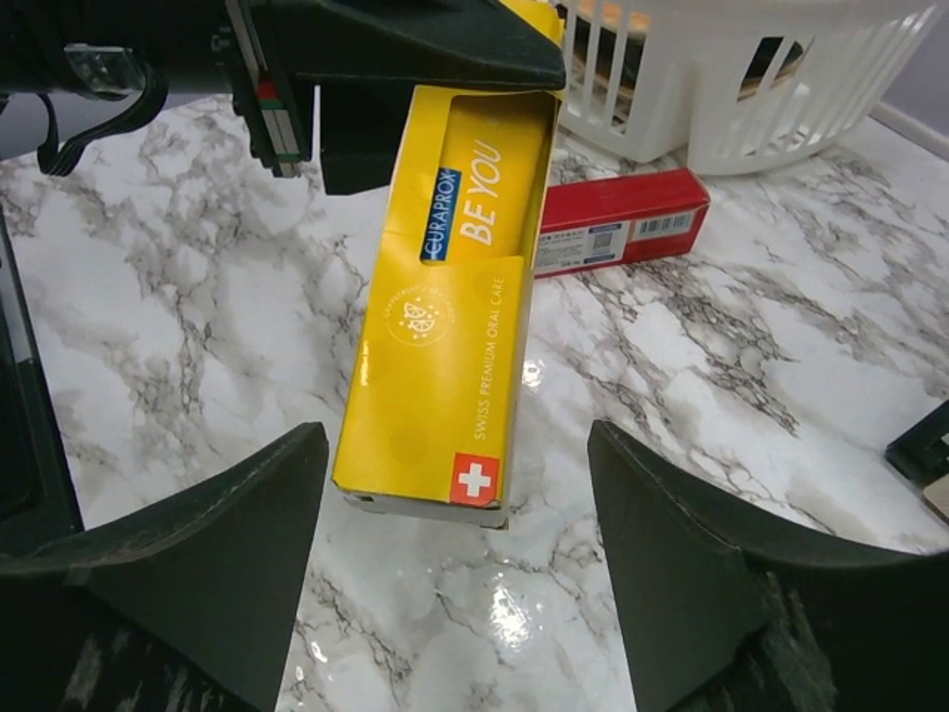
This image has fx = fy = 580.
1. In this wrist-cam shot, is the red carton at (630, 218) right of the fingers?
Yes
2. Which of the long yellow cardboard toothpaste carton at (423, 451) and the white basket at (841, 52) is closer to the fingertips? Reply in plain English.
The closer one is the long yellow cardboard toothpaste carton.
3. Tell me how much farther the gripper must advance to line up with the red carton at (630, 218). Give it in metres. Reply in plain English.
Still 0.245 meters.
